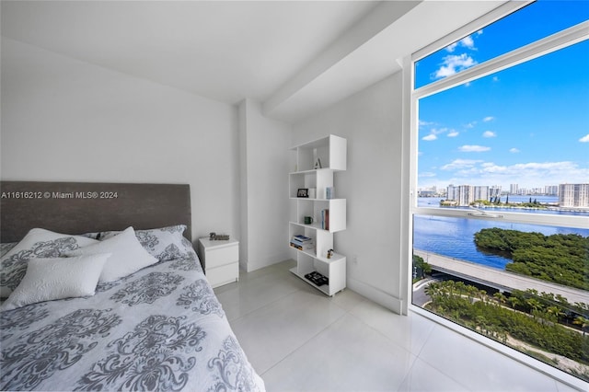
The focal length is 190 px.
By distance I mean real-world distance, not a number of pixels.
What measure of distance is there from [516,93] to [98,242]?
357cm

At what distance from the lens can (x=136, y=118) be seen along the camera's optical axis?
226 centimetres

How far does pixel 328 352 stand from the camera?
4.70 ft

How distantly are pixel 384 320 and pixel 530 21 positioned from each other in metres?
2.56

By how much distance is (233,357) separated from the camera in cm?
81

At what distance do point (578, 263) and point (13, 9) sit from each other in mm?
4356

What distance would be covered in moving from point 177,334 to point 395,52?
8.22ft

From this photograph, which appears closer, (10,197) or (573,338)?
(573,338)

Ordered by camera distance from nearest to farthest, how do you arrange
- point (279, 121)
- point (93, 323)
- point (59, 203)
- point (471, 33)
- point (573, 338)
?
1. point (93, 323)
2. point (573, 338)
3. point (471, 33)
4. point (59, 203)
5. point (279, 121)

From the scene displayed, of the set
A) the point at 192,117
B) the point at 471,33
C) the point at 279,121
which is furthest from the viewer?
the point at 279,121

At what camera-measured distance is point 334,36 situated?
1.71 meters

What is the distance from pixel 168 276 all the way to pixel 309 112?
2.67 meters

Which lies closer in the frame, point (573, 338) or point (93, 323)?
point (93, 323)

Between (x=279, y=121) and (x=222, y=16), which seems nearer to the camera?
(x=222, y=16)

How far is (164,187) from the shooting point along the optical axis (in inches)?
92.4

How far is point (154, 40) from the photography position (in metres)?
1.74

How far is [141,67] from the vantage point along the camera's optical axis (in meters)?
2.11

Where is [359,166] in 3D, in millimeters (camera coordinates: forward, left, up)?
(2268, -781, 360)

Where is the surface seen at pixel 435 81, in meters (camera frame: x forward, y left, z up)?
(1.73, -1.29, 1.05)

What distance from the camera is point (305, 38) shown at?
1.73m

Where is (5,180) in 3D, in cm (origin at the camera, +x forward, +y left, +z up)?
(167, 256, 13)

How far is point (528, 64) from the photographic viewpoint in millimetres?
1336

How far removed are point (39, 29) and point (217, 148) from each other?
175 cm
